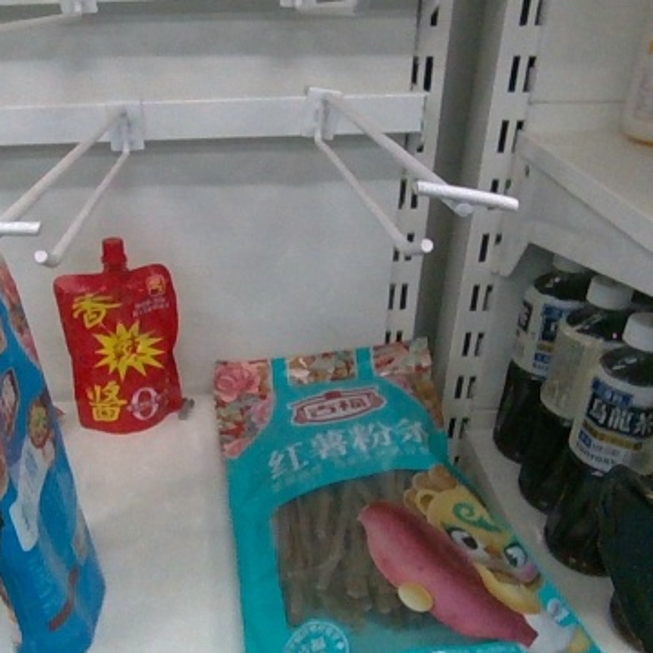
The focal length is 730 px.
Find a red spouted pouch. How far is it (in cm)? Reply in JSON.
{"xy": [117, 313], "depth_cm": 60.9}
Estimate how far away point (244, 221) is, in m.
0.628
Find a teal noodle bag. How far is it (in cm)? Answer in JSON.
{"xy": [408, 633], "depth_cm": 41.0}
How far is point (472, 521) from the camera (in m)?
0.493
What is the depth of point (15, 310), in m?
0.423
